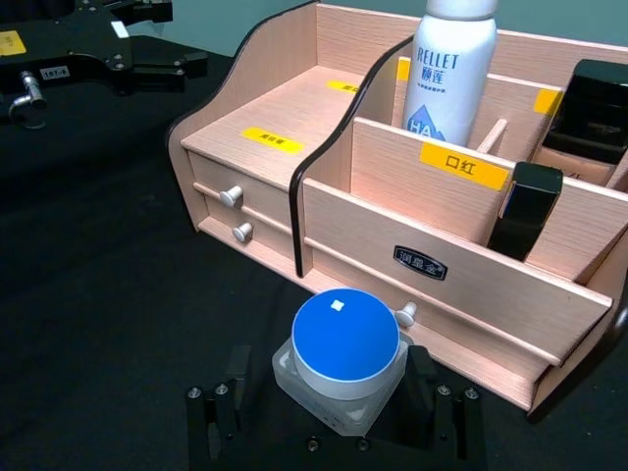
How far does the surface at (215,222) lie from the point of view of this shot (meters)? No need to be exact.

0.33 m

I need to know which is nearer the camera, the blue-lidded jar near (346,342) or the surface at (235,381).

the surface at (235,381)

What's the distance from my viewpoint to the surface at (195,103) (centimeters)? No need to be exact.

51 cm

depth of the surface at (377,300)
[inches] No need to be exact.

8 in

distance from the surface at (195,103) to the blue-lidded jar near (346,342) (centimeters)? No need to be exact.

43 cm

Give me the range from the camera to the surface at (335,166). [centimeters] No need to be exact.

25 cm

